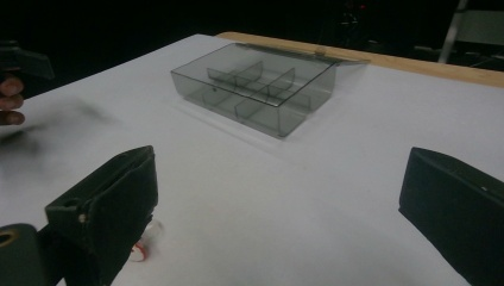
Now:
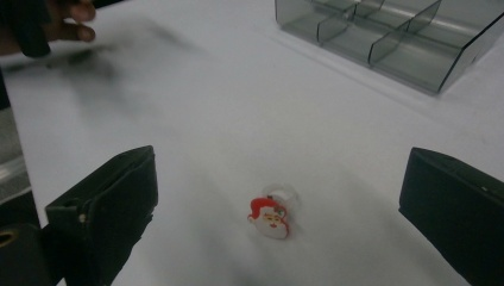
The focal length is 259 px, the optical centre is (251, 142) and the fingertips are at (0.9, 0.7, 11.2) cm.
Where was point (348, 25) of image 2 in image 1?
[231, 93]
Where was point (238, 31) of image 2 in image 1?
[151, 103]
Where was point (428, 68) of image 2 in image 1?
[279, 119]
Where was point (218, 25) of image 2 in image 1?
[136, 100]
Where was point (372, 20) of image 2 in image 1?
[247, 88]
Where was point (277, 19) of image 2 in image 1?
[179, 92]
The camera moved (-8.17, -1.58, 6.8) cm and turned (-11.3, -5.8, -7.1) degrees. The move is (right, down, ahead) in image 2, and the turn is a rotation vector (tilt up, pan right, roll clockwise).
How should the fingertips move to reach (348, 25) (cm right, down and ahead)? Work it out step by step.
Same point in image 1: (231, 93)
Lens distortion: small
Corrected for the turn = (231, 93) rotated by (11.3, 5.8, 7.1) degrees = (267, 37)
Shift in x = 267 - 348 = -81 px
Pixels from centre = 267 - 251 = 16 px
Depth = (focal length * move right - pixels from centre * move ahead) / shift = (259 * (-8.17) - 16 * 6.8) / (-81) = (-2116.03 - 108.8) / (-81) = -2224.83 / (-81) = 27.5 cm
Right of the camera = (x - centre x) * depth / focal length = (348 - 251) * 27.5 / 259 = 10.3 cm
Down from the camera = (y - centre y) * depth / focal length = (25 - 142) * 27.5 / 259 = -12.4 cm
From the fingertips = (right, down, depth) - fingertips = (10.3, -12.4, 27.5) - (0.9, 0.7, 11.2) = (9.4, -13.1, 16.3) cm
Would the fingertips close on that exact spot? no
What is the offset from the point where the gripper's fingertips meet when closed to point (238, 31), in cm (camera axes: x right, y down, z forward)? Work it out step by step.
Same point in image 1: (151, 103)
Lens distortion: small
Corrected for the turn = (151, 103) rotated by (11.3, 5.8, 7.1) degrees = (184, 40)
Shift in x = 184 - 238 = -54 px
Pixels from centre = 184 - 251 = -67 px
Depth = (focal length * move right - pixels from centre * move ahead) / shift = (259 * (-8.17) - (-67) * 6.8) / (-54) = (-2116.03 - (-455.6)) / (-54) = -1660.43 / (-54) = 30.7 cm
Right of the camera = (x - centre x) * depth / focal length = (238 - 251) * 30.7 / 259 = -1.5 cm
Down from the camera = (y - centre y) * depth / focal length = (31 - 142) * 30.7 / 259 = -13.2 cm
From the fingertips = (right, down, depth) - fingertips = (-1.5, -13.2, 30.7) - (0.9, 0.7, 11.2) = (-2.4, -13.9, 19.5) cm
Would the fingertips close on that exact spot? no
